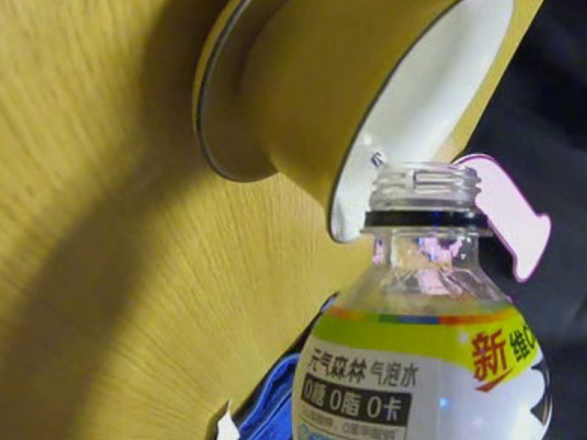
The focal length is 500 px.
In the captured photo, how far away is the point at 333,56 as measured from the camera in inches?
3.52

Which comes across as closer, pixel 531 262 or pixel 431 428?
pixel 431 428

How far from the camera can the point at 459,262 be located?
109 millimetres

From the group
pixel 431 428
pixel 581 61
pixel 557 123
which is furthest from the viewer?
pixel 557 123

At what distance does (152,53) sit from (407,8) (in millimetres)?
55

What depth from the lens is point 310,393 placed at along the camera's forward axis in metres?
0.10

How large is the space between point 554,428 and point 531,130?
0.64 metres

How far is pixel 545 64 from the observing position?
79.2cm

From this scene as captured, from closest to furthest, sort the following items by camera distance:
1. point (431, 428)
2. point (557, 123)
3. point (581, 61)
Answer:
1. point (431, 428)
2. point (581, 61)
3. point (557, 123)

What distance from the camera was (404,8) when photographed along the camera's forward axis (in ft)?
0.28

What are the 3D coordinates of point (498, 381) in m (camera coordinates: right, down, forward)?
(0.040, 0.036, 0.085)

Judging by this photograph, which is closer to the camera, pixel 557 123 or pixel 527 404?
pixel 527 404

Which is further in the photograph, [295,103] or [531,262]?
[531,262]

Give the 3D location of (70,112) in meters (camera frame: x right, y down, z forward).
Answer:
(-0.047, -0.026, 0.091)

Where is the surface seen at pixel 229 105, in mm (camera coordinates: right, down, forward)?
(-15, -29, 104)

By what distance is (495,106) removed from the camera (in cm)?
89.6

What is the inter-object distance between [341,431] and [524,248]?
825mm

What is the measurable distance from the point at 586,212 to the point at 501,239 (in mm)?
215

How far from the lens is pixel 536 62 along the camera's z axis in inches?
31.54

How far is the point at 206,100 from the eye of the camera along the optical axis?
9.6 centimetres

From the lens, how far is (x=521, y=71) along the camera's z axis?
0.84 metres

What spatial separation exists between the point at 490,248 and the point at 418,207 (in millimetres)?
810
